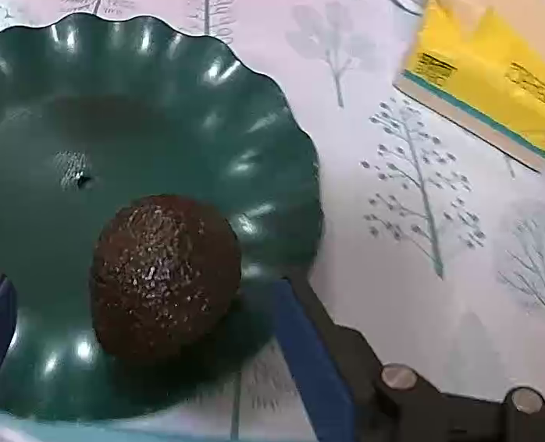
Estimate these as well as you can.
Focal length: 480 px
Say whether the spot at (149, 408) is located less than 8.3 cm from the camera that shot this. Nope.
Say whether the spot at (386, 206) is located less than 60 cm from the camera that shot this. Yep.
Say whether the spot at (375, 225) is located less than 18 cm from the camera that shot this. Nope.
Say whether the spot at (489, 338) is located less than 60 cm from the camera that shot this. Yep.
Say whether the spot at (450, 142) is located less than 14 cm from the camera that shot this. Nope.
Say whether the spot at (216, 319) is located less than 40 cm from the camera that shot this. Yep.
